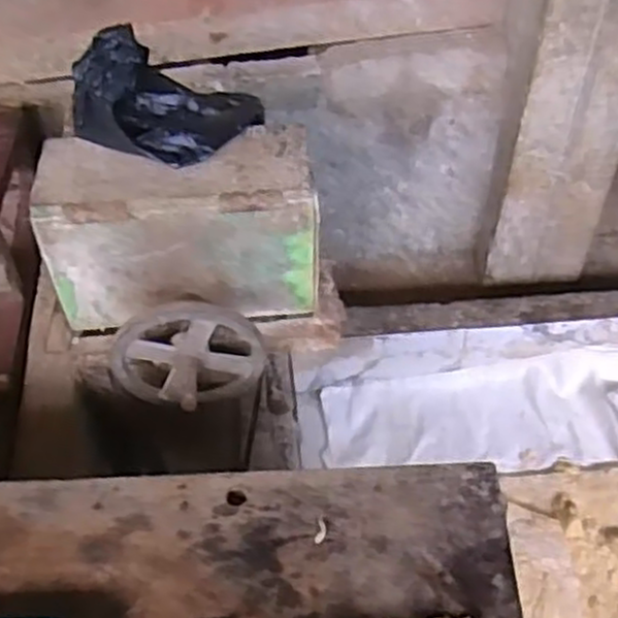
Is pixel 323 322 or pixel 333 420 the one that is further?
pixel 333 420

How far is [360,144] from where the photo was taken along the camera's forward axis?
73.52 inches

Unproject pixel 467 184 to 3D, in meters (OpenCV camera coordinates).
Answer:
(0.378, -0.296, 1.936)

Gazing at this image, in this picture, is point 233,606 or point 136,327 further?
point 136,327

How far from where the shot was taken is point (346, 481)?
779mm

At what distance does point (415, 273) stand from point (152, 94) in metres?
1.234

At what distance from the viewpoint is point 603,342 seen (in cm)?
176.6

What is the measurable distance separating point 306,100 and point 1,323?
0.795 meters

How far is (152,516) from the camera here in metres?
0.756

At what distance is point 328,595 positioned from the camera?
0.698m

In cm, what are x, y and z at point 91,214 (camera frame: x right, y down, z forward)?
(-26.3, -11.4, 97.0)

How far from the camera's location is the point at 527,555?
4.871 feet

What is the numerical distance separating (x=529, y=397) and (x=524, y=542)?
38.7cm

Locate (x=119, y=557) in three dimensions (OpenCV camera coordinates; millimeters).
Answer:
(-175, 229, 731)

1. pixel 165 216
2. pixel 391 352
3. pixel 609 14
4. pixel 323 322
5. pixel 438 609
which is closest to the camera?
pixel 438 609

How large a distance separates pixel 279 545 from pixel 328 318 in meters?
0.454

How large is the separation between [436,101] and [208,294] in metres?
0.945

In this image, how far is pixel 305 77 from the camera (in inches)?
67.65

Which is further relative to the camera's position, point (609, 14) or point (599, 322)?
point (599, 322)

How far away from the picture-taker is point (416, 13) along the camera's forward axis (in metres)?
1.768

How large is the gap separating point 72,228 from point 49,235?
3.4 cm

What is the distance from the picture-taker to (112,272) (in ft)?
3.434

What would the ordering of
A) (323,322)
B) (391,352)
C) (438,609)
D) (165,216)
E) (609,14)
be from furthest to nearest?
(391,352)
(609,14)
(323,322)
(165,216)
(438,609)
